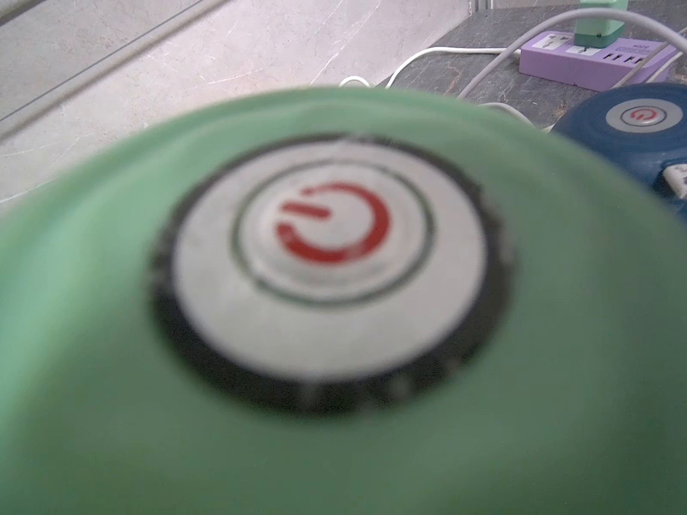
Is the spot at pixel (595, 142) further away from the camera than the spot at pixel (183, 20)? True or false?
False.

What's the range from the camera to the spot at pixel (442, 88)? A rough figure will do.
44 centimeters.

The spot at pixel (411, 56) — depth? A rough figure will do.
55 centimeters.

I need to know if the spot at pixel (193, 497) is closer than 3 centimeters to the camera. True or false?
False.

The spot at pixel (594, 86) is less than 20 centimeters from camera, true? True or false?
False.

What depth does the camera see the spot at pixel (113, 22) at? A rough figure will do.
37 centimeters.

